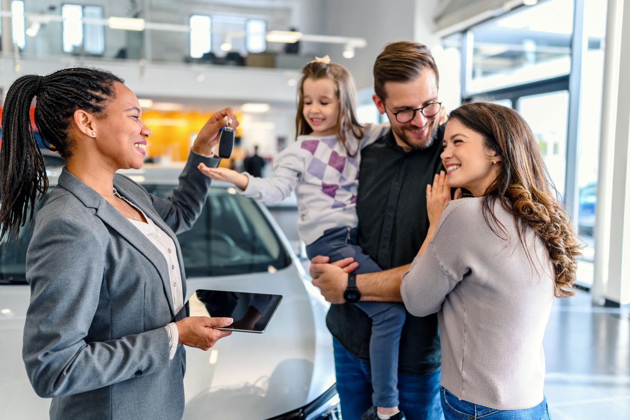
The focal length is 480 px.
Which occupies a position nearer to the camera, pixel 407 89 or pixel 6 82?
pixel 407 89

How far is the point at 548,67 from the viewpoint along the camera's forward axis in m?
6.56

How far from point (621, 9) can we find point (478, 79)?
3465mm

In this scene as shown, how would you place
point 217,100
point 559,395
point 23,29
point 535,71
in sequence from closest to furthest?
point 559,395, point 535,71, point 23,29, point 217,100

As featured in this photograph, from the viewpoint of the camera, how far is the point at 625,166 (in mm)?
4242

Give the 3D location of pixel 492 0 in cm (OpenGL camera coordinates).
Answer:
(222, 262, -598)

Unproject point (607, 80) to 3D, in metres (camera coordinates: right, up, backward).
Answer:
(2.70, 1.19, -4.39)

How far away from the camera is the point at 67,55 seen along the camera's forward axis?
958cm

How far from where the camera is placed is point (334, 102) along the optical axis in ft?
5.58

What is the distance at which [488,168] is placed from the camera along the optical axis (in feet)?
3.74

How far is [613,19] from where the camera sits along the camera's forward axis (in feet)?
14.2

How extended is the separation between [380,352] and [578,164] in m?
4.94

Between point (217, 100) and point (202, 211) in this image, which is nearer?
point (202, 211)

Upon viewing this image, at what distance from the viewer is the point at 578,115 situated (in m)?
5.31

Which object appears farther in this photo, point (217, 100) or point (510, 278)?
point (217, 100)

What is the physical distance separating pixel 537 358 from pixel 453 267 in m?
0.30

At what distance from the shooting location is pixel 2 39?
9664mm

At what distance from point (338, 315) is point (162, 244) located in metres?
0.66

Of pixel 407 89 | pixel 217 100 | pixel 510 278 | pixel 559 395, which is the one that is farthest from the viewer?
pixel 217 100

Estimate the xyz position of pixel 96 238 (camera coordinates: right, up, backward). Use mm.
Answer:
(-430, -55, -938)

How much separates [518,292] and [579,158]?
5062mm

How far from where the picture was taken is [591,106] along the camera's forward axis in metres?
5.30

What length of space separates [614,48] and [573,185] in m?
1.61
